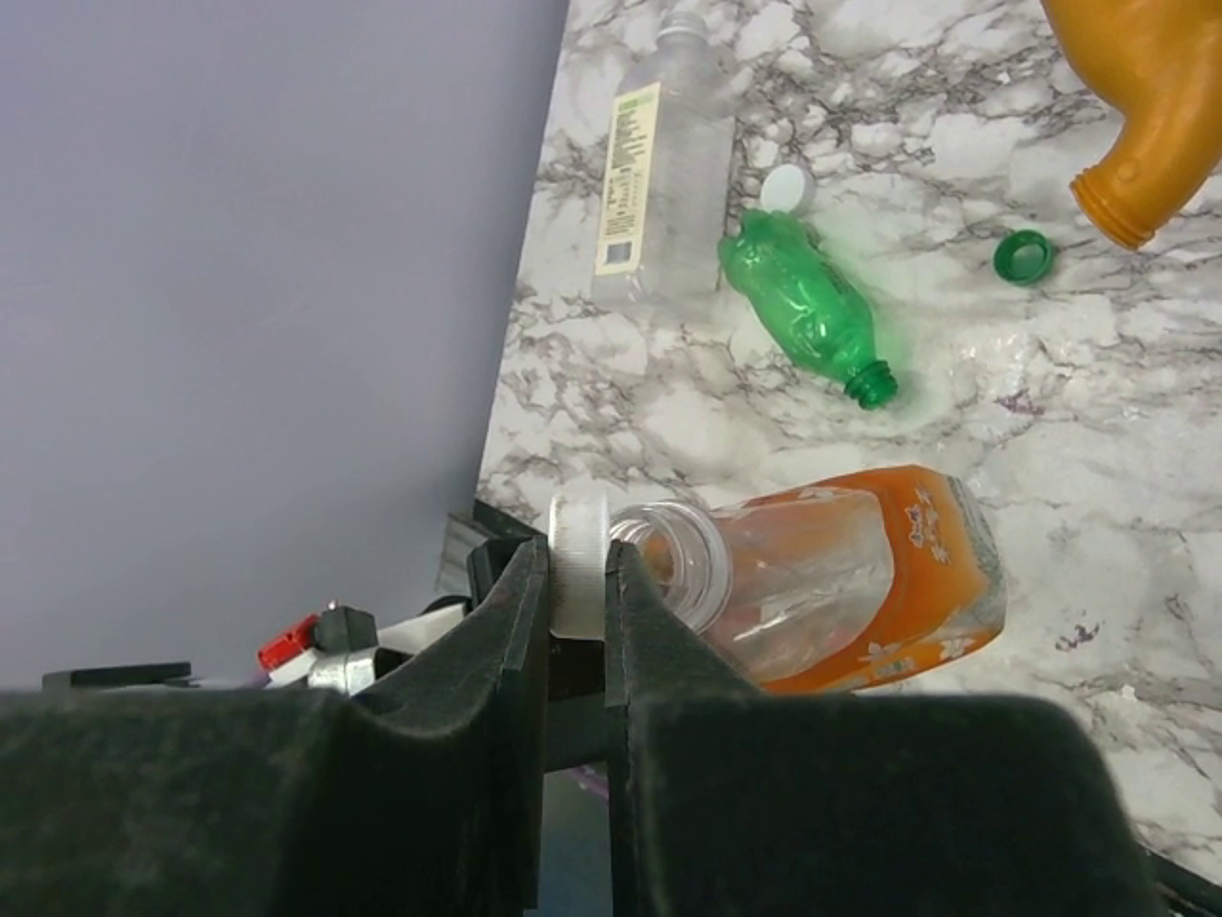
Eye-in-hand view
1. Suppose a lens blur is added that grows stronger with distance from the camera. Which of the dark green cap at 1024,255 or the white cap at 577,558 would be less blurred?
the white cap
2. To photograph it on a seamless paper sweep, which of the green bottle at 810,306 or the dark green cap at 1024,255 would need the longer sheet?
the green bottle
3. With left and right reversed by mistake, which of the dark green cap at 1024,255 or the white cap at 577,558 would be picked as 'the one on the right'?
the white cap
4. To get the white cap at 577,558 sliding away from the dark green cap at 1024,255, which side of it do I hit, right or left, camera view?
right
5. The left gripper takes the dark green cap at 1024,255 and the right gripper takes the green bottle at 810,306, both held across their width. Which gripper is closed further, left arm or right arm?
left arm
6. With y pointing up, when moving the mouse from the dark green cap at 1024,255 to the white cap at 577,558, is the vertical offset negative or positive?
negative
